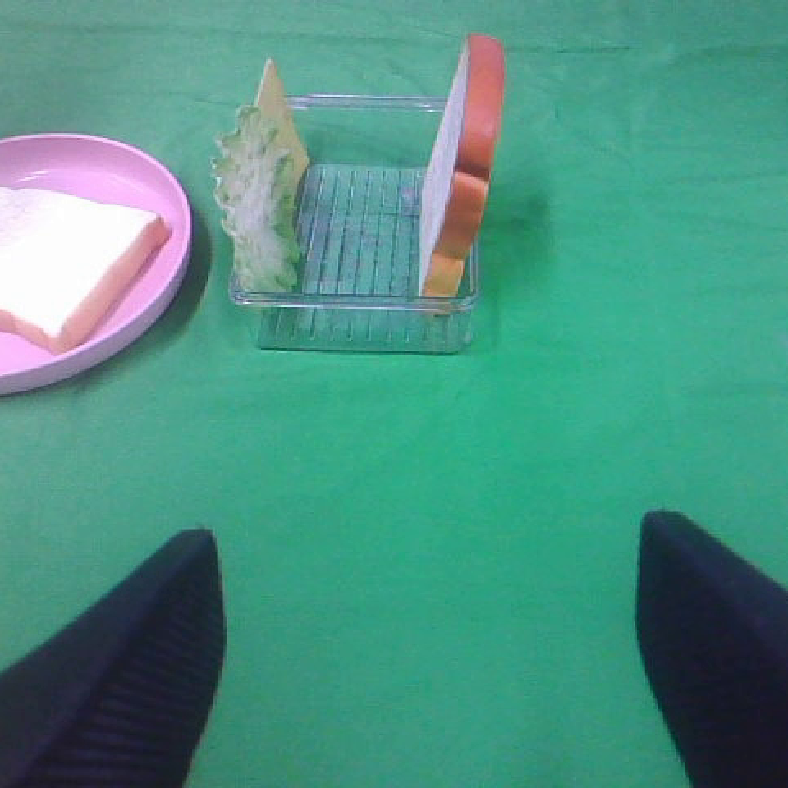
Question: Quick one: lateral offset from the jaws to the bread located at (33, 263)? Answer in millimetres. Answer in JSON. Use signs: + is left.
Answer: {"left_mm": 211}

Question: to reach the tray located at (350, 302) do the jaws go right? Answer in JSON.
Answer: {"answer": false}

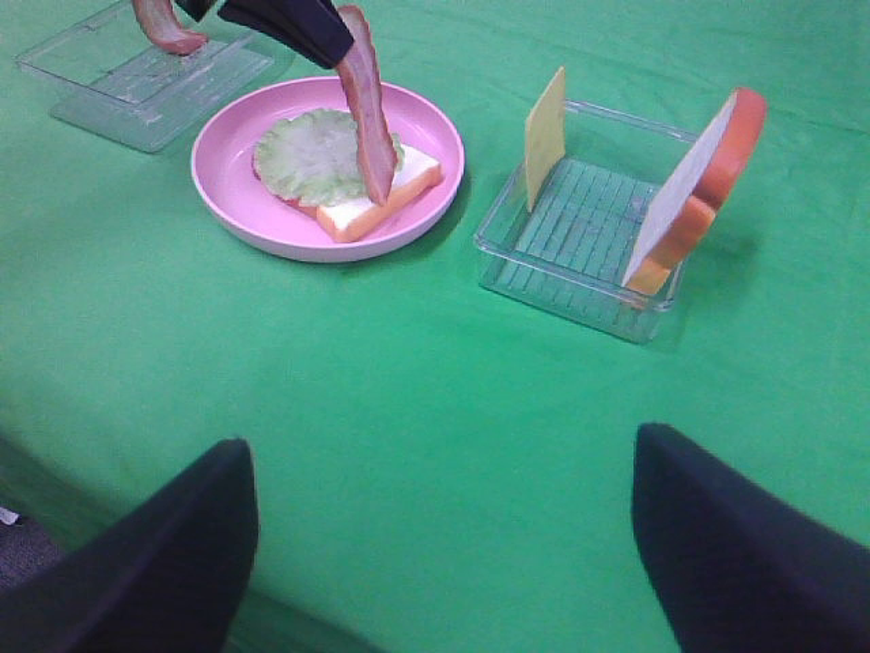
Question: Quick one: lateral offset from the jaws to the bread located at (684, 207)? Answer in millimetres. Answer in JSON. Use signs: + is left.
Answer: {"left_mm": -153}

Question: to reach the plate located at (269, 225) do the jaws go right? Answer in JSON.
Answer: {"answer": false}

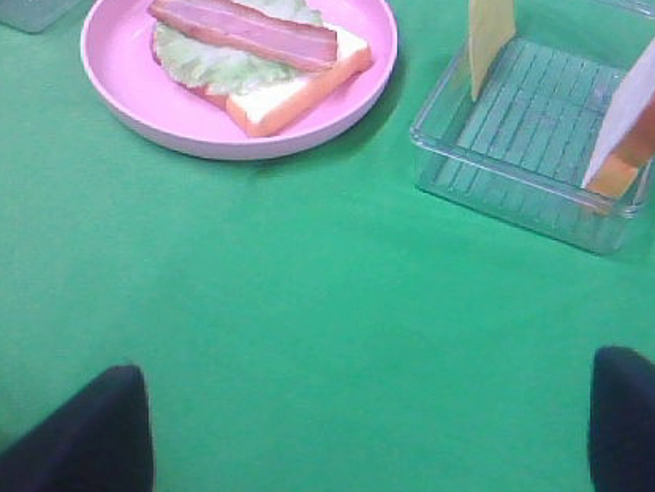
Question: Quick one: lateral offset from the jaws to the plate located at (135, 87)? Answer in millimetres. Answer in JSON. Use signs: + is left.
Answer: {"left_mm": 137}

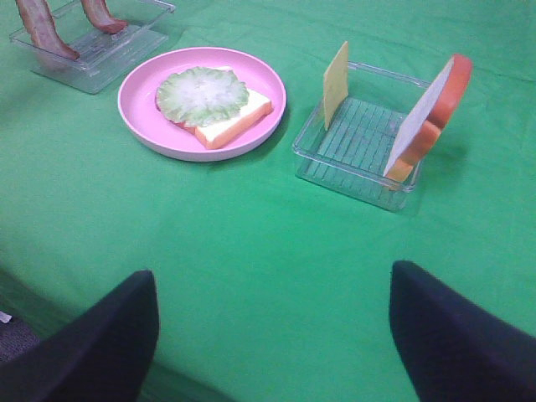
Question: Quick one: lateral offset from the jaws to the plate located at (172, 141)? Answer in millimetres. Answer in JSON. Use signs: + is left.
Answer: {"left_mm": 106}

